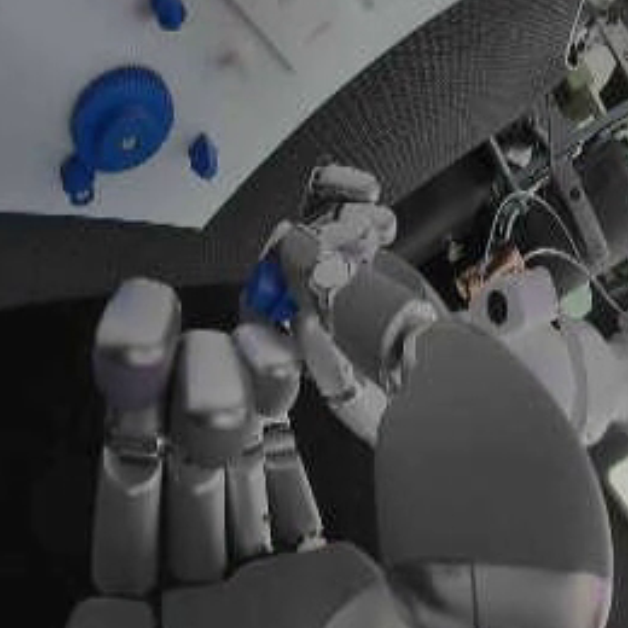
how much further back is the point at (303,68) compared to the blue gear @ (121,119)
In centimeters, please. 7.1
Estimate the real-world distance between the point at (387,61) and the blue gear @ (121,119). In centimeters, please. 22.4
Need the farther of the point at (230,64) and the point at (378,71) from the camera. point at (378,71)
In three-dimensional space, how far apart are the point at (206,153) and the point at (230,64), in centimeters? 5.6
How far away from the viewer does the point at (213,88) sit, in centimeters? 19.6
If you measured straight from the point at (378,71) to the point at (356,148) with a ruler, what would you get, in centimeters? 11.7
